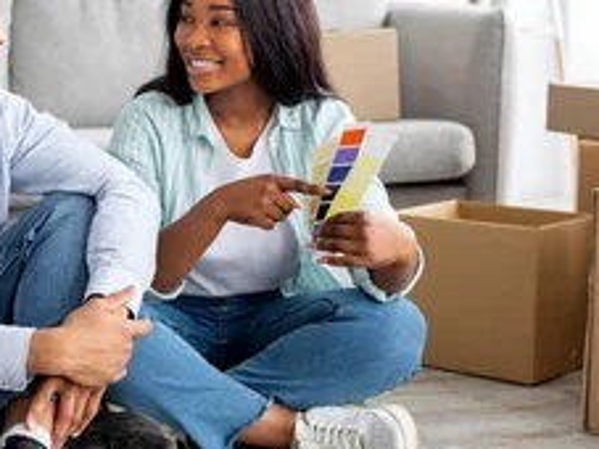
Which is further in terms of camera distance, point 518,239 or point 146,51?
point 146,51

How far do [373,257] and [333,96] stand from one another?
12.8 inches

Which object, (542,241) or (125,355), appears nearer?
(125,355)

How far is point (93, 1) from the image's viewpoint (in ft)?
12.2

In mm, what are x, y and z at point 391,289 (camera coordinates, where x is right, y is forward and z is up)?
(140, 2272, -99)

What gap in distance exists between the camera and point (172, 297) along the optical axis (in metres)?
2.29

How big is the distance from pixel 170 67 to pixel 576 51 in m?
3.14

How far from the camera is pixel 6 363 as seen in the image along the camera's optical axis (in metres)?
1.78

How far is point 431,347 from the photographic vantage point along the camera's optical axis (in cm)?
288

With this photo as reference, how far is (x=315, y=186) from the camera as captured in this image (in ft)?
6.86

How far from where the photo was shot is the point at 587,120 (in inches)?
115

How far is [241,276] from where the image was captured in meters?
2.36

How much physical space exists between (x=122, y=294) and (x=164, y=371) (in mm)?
205

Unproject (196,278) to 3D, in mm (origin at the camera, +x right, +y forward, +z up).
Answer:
(-165, 2342, -87)

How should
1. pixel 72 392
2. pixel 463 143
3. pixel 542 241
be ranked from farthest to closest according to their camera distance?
pixel 463 143 > pixel 542 241 > pixel 72 392

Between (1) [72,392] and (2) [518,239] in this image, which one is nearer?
(1) [72,392]

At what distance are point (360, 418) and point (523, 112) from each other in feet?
9.68

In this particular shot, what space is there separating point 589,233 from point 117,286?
1.17m

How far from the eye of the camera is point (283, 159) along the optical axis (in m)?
2.30

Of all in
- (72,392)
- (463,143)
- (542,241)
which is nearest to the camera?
(72,392)

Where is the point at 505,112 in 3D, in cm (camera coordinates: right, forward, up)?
(49, 362, 27)

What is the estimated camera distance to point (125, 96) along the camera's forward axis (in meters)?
3.69

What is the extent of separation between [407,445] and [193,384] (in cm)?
34
